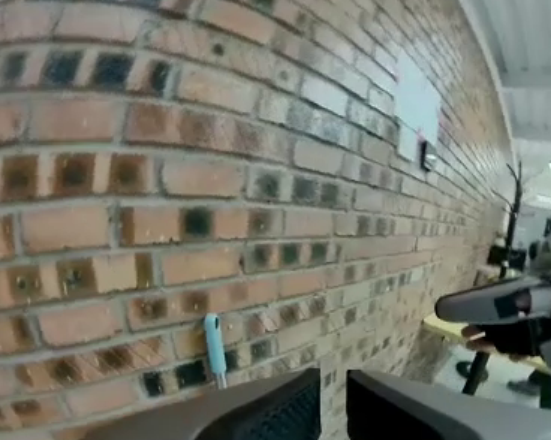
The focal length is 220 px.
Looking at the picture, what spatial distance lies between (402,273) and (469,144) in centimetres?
88.8

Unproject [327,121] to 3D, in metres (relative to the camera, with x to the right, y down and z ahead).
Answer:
(0.092, -0.192, 0.423)

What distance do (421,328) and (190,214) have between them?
1.091 meters

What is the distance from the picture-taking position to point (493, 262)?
1.731 metres

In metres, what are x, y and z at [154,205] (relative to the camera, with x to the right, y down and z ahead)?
(-0.157, -0.022, 0.294)

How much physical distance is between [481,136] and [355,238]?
1.368 metres

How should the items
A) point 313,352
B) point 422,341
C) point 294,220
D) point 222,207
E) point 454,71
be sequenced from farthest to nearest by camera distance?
1. point 422,341
2. point 454,71
3. point 313,352
4. point 294,220
5. point 222,207

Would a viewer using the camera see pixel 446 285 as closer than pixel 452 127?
No

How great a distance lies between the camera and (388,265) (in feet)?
1.969

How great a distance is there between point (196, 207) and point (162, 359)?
0.235 m

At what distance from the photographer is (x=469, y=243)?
1165 mm

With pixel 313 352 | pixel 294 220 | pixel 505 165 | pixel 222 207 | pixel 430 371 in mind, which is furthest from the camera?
pixel 505 165

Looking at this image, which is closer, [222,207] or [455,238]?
[222,207]

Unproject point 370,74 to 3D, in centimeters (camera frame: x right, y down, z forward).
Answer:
(20.1, -35.2, 46.8)

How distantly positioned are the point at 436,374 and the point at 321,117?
2001mm

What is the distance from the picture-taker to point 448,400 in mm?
43

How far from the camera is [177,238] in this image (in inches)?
12.26

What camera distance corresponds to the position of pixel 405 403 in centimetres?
4.9

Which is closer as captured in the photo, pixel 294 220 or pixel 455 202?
pixel 294 220

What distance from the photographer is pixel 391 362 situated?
0.708 meters

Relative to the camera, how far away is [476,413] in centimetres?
3.2

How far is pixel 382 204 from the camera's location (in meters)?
0.547

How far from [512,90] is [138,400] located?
3.235 m
